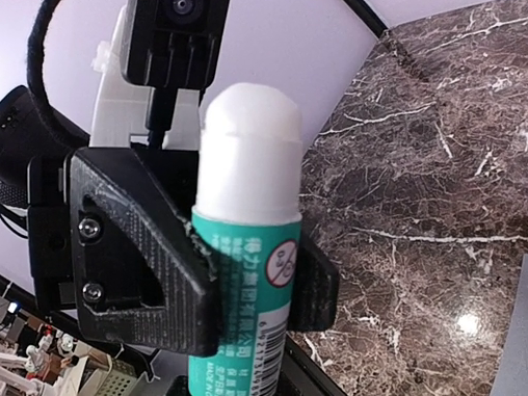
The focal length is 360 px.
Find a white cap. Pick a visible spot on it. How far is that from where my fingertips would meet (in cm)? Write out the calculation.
Where the fingertips would meet: at (230, 390), depth ≈ 9.4 cm
White cap: at (252, 149), depth ≈ 6.4 cm
Ahead = object depth - fingertip depth = 6.4 - 9.4 = -3.0 cm
Right of the fingertips ≈ 0.4 cm
Down from the fingertips ≈ -6.3 cm
Total distance = sqrt(ahead^2 + right^2 + down^2) = sqrt((-3.0)^2 + 0.4^2 + (-6.3)^2) = 7.0 cm
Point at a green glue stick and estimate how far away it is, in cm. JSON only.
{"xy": [246, 216], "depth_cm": 6.6}
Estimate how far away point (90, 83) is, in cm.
61.6
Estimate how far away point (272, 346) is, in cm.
7.3
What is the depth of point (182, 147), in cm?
15.2
